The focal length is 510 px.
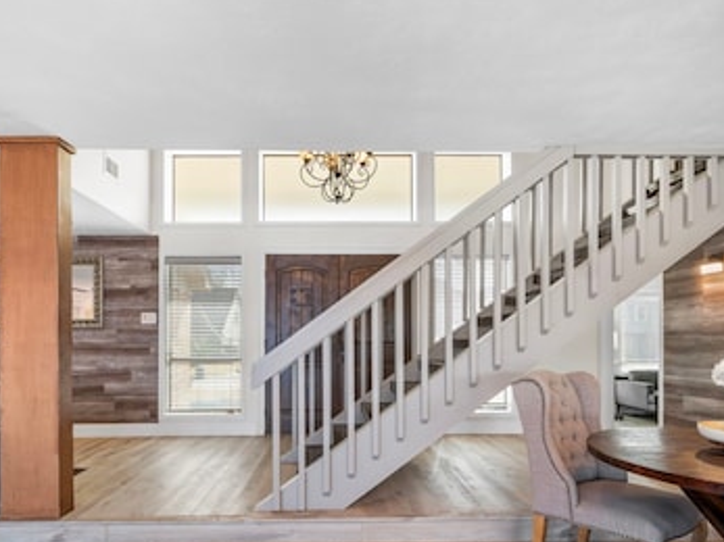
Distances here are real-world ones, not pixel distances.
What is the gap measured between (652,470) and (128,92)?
8.82ft

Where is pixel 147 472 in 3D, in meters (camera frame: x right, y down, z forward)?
(-1.70, 1.60, 3.76)

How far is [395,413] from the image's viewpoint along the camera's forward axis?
293cm

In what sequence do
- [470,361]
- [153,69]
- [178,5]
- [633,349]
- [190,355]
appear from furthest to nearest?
[633,349] > [190,355] > [470,361] > [153,69] > [178,5]

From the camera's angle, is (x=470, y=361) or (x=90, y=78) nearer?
(x=90, y=78)

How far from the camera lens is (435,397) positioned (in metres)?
2.97

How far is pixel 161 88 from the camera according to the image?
2452 mm

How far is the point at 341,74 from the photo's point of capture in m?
2.36

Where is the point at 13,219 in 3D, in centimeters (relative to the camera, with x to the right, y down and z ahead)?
(-194, -27, 280)

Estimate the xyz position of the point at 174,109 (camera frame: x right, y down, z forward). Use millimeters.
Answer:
(-960, -797, 2660)

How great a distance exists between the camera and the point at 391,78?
2.40m

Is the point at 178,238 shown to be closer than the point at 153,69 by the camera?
No

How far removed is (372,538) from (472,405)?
3.19 ft

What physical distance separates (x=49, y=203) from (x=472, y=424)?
180 inches

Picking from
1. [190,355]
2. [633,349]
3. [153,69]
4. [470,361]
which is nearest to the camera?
[153,69]

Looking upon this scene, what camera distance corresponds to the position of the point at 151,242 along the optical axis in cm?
556

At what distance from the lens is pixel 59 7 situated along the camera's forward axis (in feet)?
6.15

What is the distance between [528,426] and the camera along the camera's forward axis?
7.59 feet

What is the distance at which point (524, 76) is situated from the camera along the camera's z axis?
95.5 inches

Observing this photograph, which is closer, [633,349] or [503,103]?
[503,103]

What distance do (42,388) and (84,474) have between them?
1409 mm

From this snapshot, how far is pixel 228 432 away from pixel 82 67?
4.11 m

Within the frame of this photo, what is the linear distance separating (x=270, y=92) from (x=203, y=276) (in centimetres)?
355
